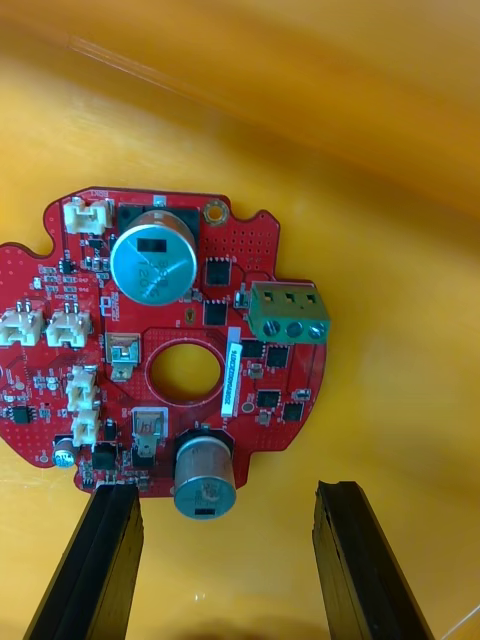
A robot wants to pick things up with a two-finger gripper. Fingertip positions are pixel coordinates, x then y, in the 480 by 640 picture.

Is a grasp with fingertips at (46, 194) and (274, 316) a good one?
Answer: No

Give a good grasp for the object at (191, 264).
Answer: [[84, 245], [226, 262]]

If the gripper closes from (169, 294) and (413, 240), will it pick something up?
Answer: No

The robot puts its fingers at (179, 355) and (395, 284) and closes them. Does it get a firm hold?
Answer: Yes

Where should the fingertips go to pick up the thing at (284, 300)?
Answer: [[279, 367], [289, 247]]

